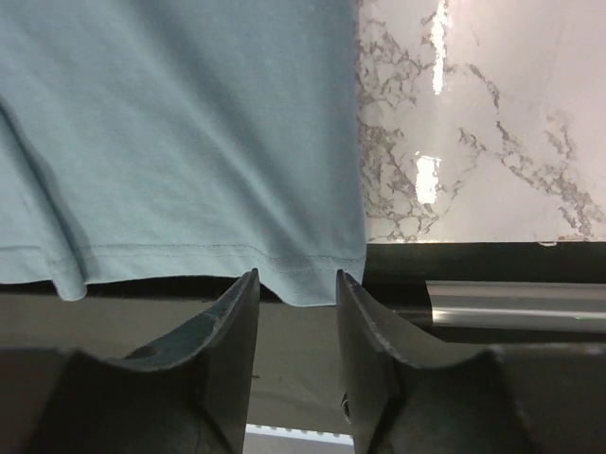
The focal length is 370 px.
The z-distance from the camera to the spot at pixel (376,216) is 15.4 centimetres.
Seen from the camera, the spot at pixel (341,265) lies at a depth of 16.7 centimetres.
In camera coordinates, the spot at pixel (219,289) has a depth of 19.7 centimetres.
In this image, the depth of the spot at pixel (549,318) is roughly 16.5 centimetres.
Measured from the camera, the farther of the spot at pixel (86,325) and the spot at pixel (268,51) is the spot at pixel (86,325).
